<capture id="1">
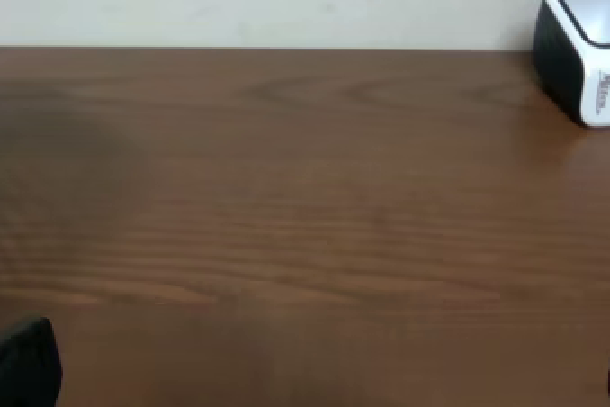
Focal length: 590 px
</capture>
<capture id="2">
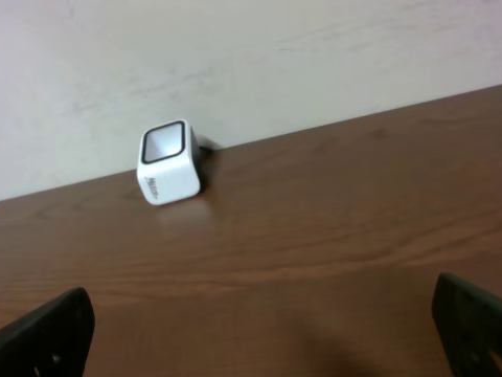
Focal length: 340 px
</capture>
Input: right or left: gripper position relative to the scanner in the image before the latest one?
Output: left
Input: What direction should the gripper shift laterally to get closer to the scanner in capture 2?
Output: left
